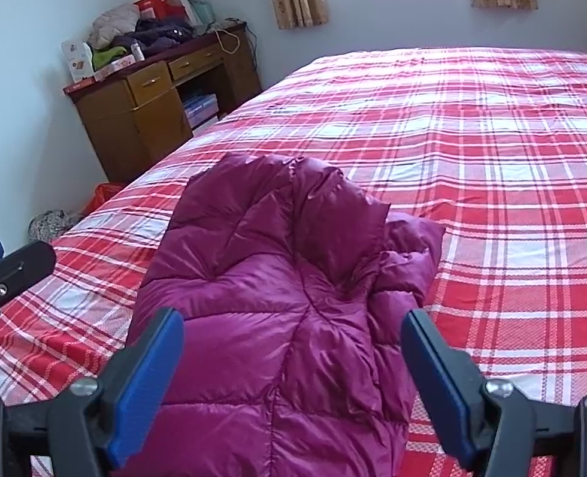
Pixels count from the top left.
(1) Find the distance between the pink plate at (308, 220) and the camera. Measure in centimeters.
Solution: I can't see the pink plate here.
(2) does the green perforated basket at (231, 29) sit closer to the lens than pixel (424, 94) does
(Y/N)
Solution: I can't find the green perforated basket in this picture.
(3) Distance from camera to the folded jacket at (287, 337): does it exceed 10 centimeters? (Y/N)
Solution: Y
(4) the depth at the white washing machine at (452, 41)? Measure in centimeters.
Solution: I'd need a view that shows the white washing machine, and this one doesn't.
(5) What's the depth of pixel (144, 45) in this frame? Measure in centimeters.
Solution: It's 170.1 centimeters away.
